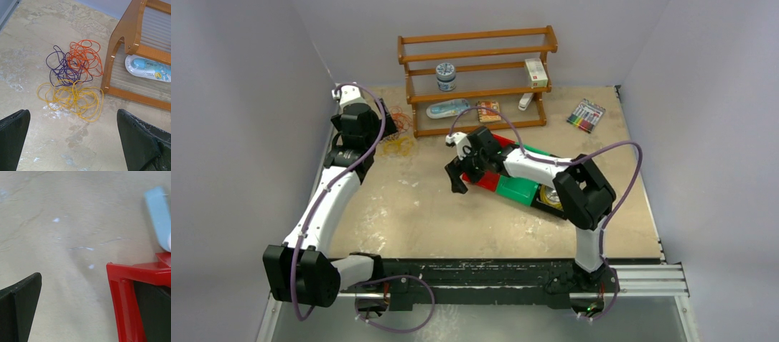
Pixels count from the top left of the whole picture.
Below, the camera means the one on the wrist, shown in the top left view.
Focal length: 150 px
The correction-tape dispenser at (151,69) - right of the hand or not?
yep
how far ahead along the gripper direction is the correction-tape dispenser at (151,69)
approx. 0.245 m
